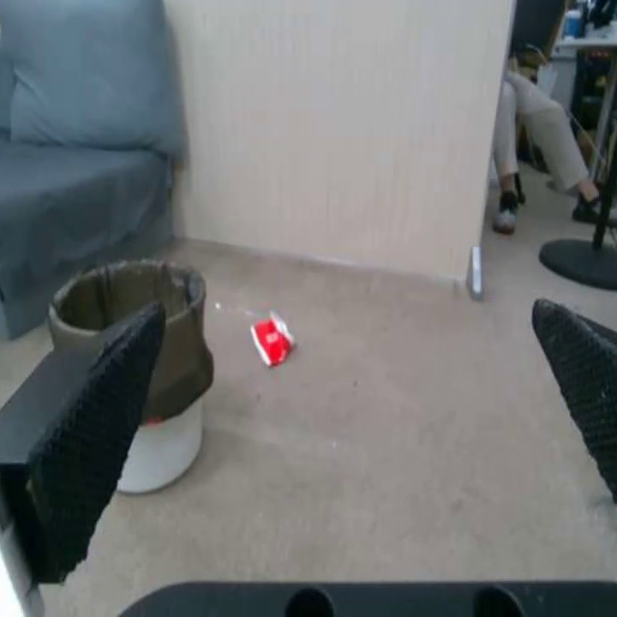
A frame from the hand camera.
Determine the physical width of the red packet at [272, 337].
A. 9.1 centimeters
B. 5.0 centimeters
A. 9.1 centimeters
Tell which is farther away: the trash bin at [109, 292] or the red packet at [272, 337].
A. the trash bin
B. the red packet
B. the red packet
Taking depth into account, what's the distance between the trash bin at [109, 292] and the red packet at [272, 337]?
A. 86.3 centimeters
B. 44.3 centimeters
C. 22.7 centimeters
B. 44.3 centimeters
